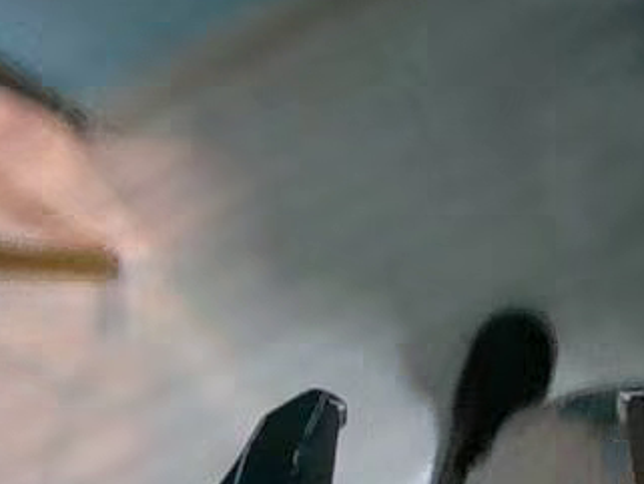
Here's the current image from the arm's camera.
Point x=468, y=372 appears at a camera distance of 60.2 cm.
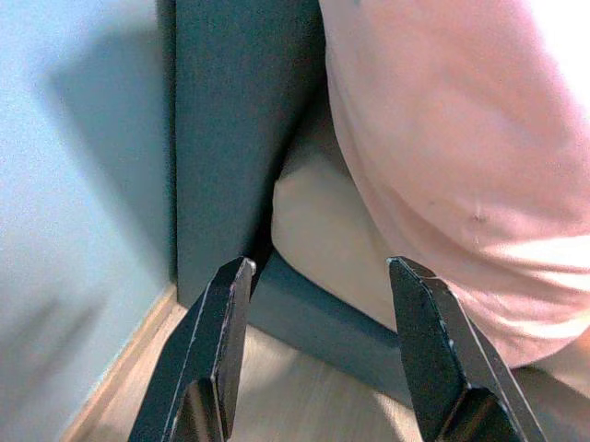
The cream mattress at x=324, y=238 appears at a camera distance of 37.0 cm.
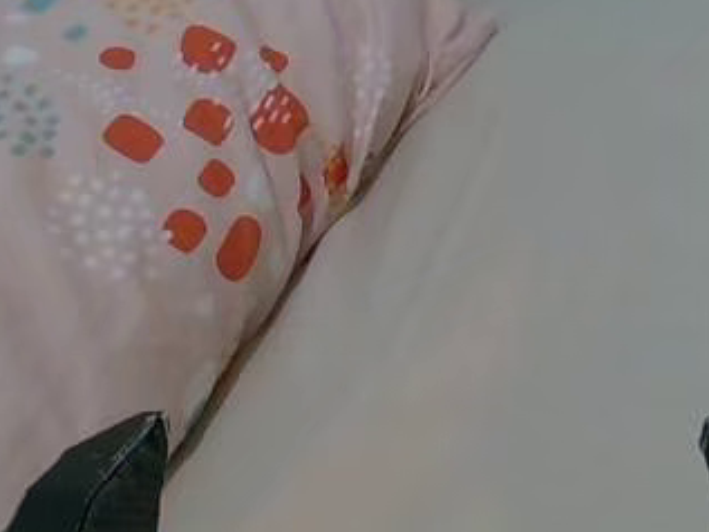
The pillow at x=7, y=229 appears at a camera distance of 46.3 cm.
